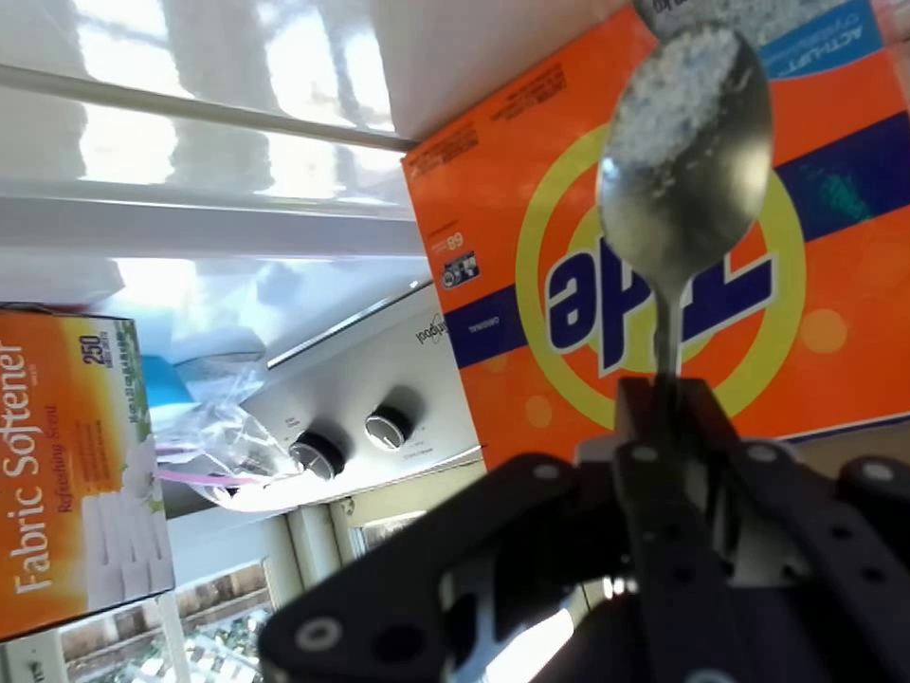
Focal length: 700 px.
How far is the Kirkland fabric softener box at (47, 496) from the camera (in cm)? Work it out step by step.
Real size ≈ 18.4 cm
Opposite edges: (47, 313), (47, 627)
Size in the image = 627 - 313 = 314 px
Distance from the camera = focal length · real size / size in the image = 700 · 18.4 / 314 = 41.0 cm
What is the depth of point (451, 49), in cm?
28.1
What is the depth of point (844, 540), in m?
0.095
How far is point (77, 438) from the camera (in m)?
0.422
